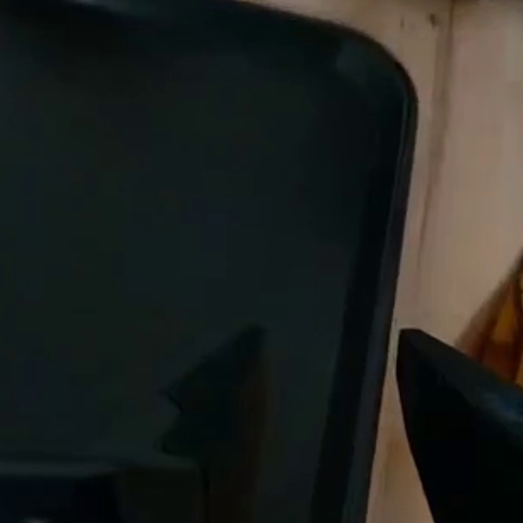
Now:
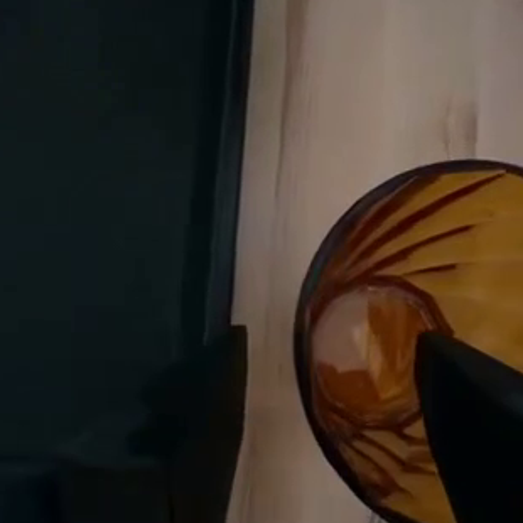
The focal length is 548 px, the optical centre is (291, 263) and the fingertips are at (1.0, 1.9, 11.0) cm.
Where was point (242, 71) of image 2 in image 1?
[403, 182]
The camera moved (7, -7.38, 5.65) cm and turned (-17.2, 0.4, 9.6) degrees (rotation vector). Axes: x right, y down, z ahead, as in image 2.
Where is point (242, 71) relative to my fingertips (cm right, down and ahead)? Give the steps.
Same point in image 1: (403, 182)
Lens distortion: small
Without the rotation = (403, 182) rotated by (17.2, -0.4, -9.6) degrees = (379, -19)
Shift in x = 379 - 242 = 137 px
Pixels from centre = 379 - 291 = 88 px
Depth = (focal length * move right - pixels from centre * move ahead) / shift = (548 * 7 - 88 * 5.65) / 137 = (3836 - 497.2) / 137 = 3338.8 / 137 = 24.4 cm
Right of the camera = (x - centre x) * depth / focal length = (242 - 291) * 24.4 / 548 = -2.2 cm
Down from the camera = (y - centre y) * depth / focal length = (71 - 263) * 24.4 / 548 = -8.5 cm
From the fingertips = (right, down, depth) - fingertips = (-2.2, -8.5, 24.4) - (1.0, 1.9, 11.0) = (-3.2, -10.4, 13.4) cm
Between the fingers? no
